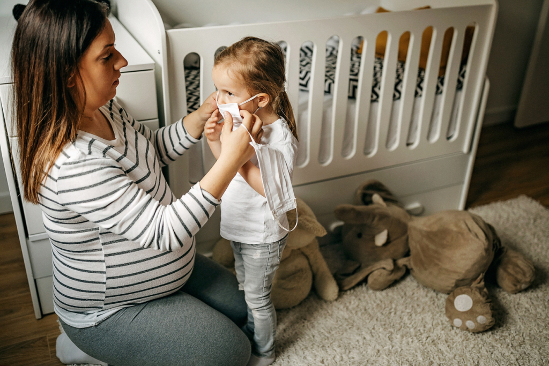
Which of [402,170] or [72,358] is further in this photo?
[402,170]

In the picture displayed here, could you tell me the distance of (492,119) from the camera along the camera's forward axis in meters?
2.87

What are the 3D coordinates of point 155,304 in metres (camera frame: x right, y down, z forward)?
(-0.28, 0.29, 1.03)

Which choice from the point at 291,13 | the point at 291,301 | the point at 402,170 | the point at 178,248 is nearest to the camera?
the point at 178,248

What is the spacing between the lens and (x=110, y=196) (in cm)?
80

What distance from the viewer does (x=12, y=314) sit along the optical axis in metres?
1.37

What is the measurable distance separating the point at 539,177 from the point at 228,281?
183 cm

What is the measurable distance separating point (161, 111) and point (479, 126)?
1.27 m

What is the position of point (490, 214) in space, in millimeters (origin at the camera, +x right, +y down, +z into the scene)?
(960, 140, 1929)

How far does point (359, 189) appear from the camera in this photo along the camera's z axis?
1.67 meters

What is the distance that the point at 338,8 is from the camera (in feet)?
7.13

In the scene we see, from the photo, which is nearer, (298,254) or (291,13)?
(298,254)

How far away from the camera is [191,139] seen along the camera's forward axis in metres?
1.14

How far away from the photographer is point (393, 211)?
1.56m

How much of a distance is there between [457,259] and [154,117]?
40.9 inches

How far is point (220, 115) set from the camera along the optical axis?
3.44ft

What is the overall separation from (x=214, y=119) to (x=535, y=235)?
4.93 ft

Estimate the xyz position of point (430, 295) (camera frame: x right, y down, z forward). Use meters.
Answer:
(0.53, 0.39, 1.49)

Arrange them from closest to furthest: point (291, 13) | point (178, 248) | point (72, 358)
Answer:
point (178, 248) < point (72, 358) < point (291, 13)

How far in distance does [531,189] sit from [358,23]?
1.38m

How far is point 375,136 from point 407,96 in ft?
0.61

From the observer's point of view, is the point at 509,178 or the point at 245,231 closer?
the point at 245,231

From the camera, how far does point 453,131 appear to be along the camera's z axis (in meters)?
1.78
